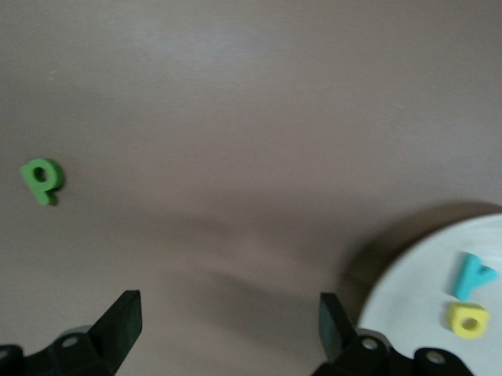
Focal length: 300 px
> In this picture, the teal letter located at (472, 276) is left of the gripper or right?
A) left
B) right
B
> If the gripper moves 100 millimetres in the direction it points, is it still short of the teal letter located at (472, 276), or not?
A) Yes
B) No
B
